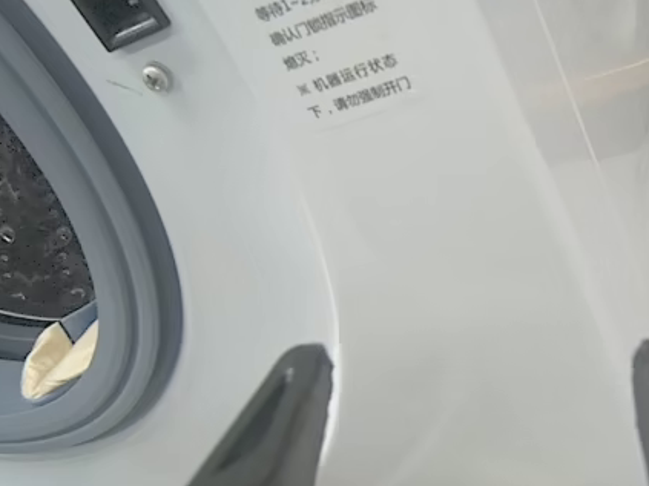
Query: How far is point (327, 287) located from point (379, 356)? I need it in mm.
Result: 29
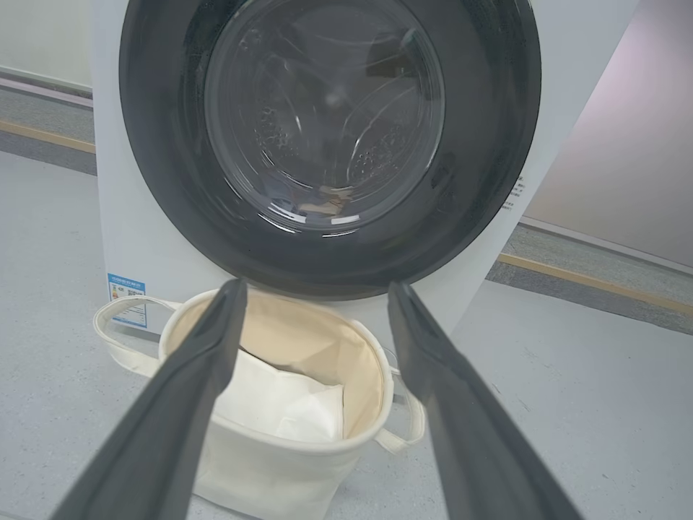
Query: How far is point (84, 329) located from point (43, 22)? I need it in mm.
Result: 1245
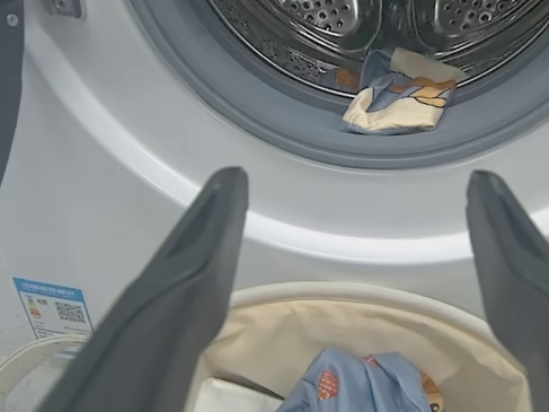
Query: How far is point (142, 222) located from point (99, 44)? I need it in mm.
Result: 146
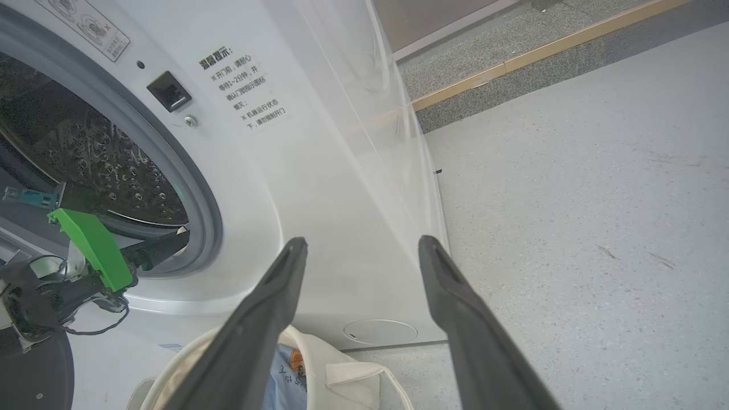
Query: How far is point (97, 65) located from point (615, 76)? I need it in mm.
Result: 982
